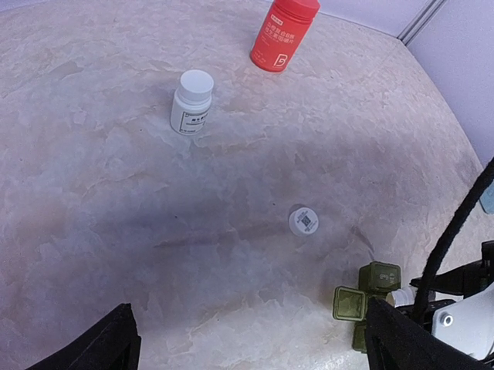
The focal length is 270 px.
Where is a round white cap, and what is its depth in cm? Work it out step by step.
Pixel: (304, 220)
Endpoints: (289, 226), (317, 217)
Size in pixels = √((317 − 289)² + (226 − 217)²) = 29 px
Actual size ≈ 2.8 cm
Depth = focal length × actual size / size in pixels = 270 × 2.8 / 29 = 26.1 cm
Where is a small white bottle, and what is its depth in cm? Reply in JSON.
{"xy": [193, 98], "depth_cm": 21.1}
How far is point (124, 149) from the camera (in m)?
0.23
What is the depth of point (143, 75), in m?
0.27
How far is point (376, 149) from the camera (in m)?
0.34
